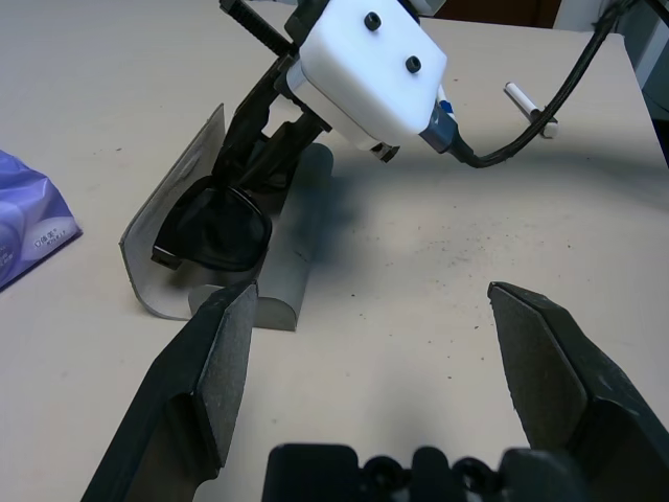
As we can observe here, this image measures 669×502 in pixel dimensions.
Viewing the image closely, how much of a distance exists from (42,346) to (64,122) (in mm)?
275

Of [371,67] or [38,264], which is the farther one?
[38,264]

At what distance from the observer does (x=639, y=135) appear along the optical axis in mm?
359

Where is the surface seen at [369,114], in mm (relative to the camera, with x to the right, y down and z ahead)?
(11, -44, 131)

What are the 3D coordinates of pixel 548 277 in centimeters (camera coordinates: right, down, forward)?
(12.3, 1.4, 23.7)

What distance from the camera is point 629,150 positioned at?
341mm

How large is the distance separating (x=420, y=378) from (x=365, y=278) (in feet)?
0.222

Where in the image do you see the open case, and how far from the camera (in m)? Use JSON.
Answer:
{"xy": [209, 266], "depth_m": 0.222}

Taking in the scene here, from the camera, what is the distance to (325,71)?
0.404 ft

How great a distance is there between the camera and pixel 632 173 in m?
0.316

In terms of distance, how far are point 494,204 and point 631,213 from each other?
0.091m

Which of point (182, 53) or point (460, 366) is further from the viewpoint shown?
point (182, 53)

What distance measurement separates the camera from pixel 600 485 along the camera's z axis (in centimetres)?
7.1

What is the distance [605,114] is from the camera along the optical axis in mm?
391

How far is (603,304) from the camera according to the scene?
8.70 inches

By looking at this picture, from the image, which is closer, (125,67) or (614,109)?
(614,109)

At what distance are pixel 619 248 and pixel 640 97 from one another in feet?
0.862

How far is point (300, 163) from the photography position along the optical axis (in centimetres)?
28.2
